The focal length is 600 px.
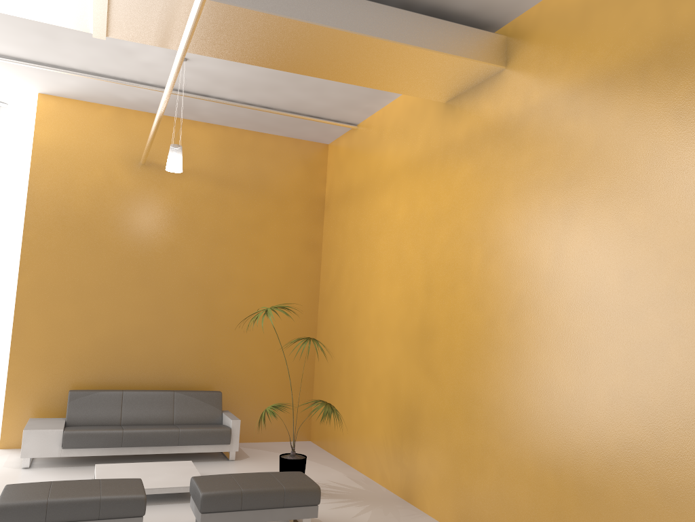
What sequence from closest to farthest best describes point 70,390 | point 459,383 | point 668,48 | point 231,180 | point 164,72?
point 668,48 < point 459,383 < point 164,72 < point 70,390 < point 231,180

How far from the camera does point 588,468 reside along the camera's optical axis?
13.2 ft

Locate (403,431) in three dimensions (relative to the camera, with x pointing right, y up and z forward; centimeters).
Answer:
(59, -181, 638)

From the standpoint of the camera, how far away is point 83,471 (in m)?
6.61

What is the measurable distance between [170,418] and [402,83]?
5030 mm

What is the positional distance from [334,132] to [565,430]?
18.6 feet

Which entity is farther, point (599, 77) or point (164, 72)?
point (164, 72)

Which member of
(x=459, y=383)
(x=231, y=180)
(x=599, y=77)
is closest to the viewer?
(x=599, y=77)

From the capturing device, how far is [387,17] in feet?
15.9

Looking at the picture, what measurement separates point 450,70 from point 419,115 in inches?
51.8

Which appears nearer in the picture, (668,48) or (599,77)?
(668,48)

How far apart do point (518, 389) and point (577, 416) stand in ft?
2.11

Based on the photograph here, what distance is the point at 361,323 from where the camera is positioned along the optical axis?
7614 millimetres

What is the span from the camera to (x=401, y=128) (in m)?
7.07

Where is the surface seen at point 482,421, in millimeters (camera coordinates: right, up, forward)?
(1152, -1367, 5147)

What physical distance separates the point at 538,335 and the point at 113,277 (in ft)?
18.7

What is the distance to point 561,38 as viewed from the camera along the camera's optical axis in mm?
4661

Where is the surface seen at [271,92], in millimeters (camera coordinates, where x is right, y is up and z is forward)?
(-916, 2042, 7289)

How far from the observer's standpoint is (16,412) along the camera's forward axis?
746cm

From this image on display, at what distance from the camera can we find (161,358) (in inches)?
322

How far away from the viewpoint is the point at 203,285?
333 inches

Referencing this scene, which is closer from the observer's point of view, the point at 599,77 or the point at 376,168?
the point at 599,77

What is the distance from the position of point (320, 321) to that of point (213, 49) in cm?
475
